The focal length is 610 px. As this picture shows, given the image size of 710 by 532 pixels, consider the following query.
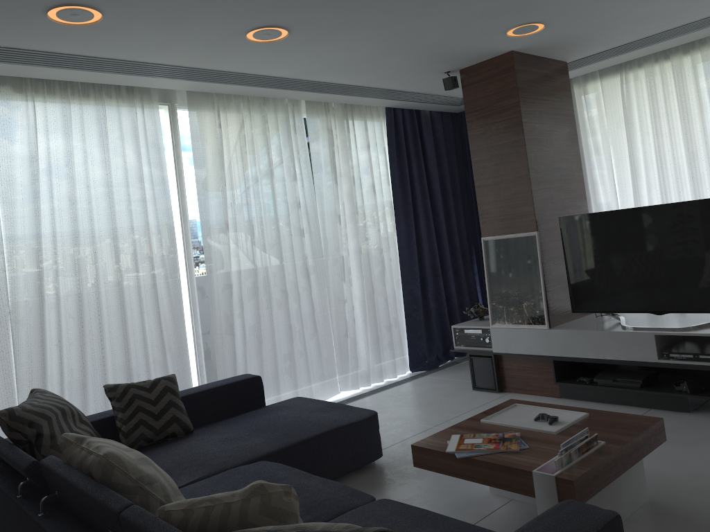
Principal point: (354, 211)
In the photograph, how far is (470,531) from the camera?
198cm

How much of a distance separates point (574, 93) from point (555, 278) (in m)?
2.13

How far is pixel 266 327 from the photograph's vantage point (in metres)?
4.81

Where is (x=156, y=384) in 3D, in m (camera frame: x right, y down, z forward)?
(-1.14, 0.99, 3.51)

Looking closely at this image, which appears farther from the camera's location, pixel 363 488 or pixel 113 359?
pixel 113 359

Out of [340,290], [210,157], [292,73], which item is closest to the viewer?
[292,73]

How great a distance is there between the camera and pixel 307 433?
10.7ft

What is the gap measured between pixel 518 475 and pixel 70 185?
10.4ft

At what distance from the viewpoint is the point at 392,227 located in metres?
5.85

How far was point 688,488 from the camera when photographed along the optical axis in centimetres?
276

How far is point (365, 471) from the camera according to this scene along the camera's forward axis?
345 cm

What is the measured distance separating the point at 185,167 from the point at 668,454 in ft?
12.1

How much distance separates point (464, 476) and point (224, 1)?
2.47 metres

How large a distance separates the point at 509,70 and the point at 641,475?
2883 mm

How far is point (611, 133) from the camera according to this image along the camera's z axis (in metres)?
5.53

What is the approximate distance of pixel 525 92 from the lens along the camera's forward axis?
4561 mm

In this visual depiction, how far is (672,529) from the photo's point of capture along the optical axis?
7.98 ft

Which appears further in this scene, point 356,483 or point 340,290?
point 340,290

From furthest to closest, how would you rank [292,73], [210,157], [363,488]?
1. [210,157]
2. [292,73]
3. [363,488]

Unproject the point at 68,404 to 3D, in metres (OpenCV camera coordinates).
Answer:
(-1.44, 0.97, 3.07)

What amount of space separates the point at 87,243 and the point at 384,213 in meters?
2.70

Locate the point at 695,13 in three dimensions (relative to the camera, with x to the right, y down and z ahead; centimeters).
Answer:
(232, -135, 418)

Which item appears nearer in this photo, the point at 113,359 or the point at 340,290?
the point at 113,359
